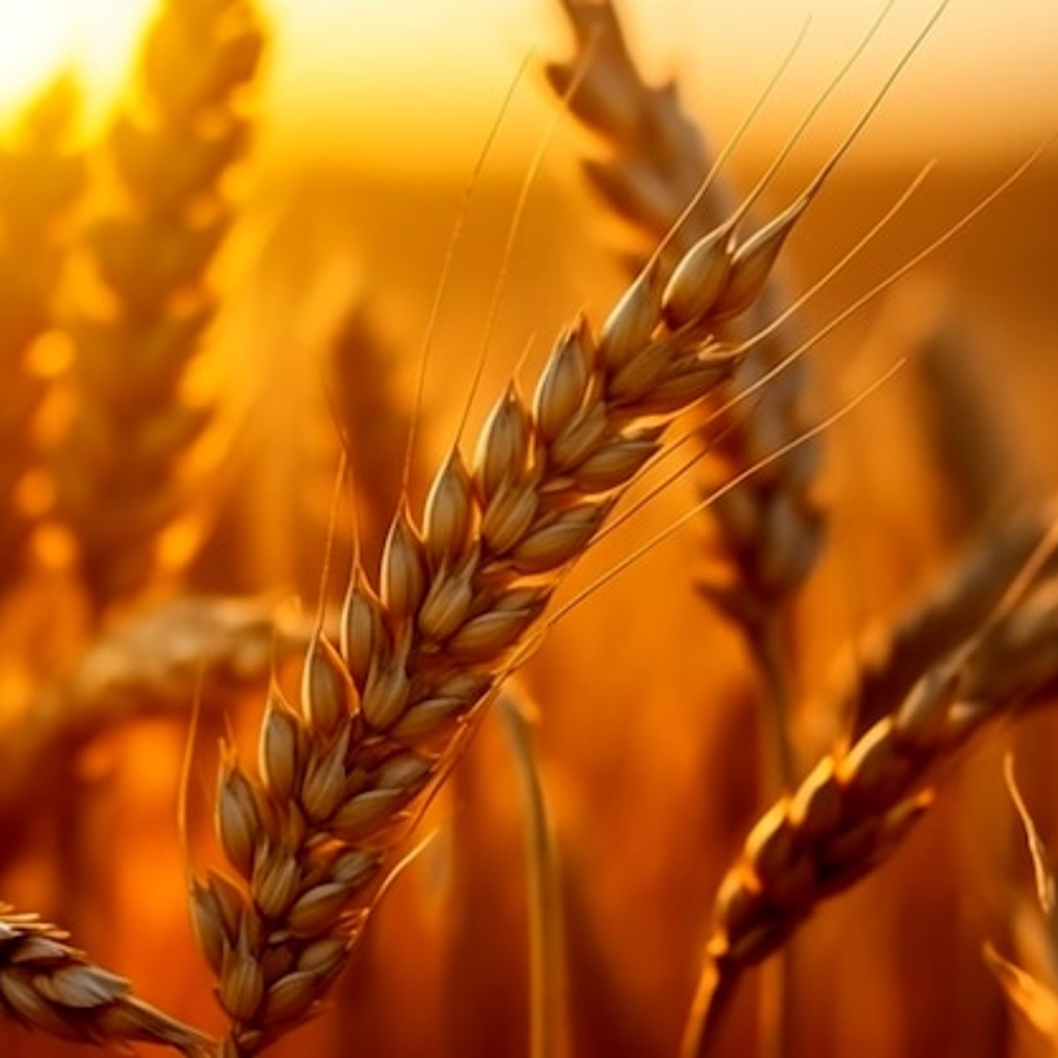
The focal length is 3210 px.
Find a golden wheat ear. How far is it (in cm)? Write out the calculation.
Position in the image: (450, 633)
Edge pixels: (229, 1051), (808, 199)
Apparent size = sqrt((808 - 229)^2 + (1051 - 199)^2) = 1030 px
Real size ≈ 9.3 cm
Depth = focal length * real size / apparent size = 3210 * 9.3 / 1030 = 29.0 cm
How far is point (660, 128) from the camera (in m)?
0.364
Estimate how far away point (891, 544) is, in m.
0.551
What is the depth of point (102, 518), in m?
0.419
